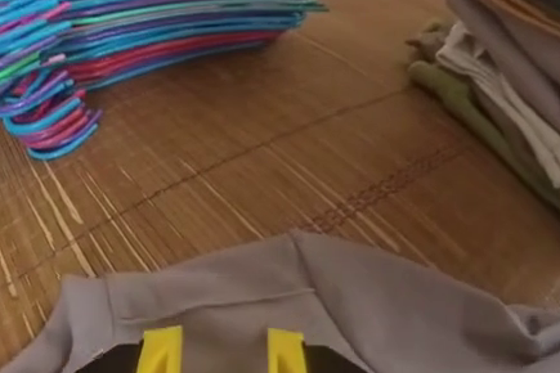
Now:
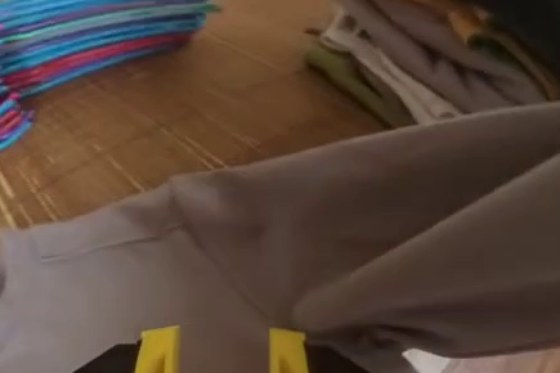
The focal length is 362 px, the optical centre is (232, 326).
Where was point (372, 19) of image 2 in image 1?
[498, 44]
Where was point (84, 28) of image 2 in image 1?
[165, 16]
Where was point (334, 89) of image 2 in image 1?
[444, 114]
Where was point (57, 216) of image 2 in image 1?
[143, 257]
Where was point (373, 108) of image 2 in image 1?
[491, 143]
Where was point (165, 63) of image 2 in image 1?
[253, 64]
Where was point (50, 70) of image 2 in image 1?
[120, 62]
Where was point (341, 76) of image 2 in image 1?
[456, 102]
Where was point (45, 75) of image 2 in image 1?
[114, 68]
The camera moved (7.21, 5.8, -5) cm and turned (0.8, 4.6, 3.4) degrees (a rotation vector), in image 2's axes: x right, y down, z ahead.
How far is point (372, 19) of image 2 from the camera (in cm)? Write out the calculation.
Match in image 1: (498, 44)
Lens distortion: too large to triangulate
Depth ≈ 31.7 cm
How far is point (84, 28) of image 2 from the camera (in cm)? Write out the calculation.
Match in image 1: (165, 16)
Lens distortion: too large to triangulate
Depth ≈ 32.8 cm
